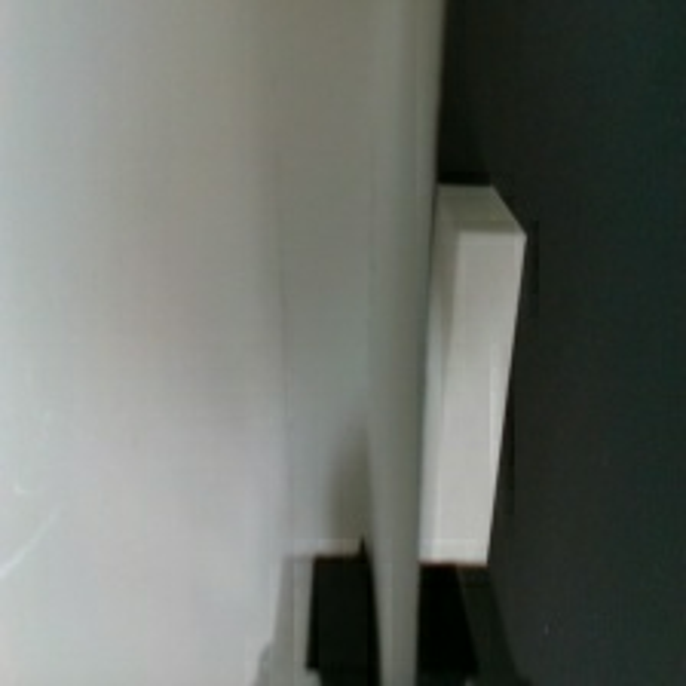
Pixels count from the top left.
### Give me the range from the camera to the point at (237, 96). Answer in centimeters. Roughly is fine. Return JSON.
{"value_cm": 13}

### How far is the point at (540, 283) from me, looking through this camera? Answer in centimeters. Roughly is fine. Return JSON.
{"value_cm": 18}

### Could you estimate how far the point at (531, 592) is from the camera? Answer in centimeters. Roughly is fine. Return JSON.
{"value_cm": 22}

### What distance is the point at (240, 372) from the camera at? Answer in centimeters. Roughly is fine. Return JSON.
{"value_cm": 14}

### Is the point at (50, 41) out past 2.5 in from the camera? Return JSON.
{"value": true}

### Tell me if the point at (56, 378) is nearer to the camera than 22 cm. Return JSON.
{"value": true}

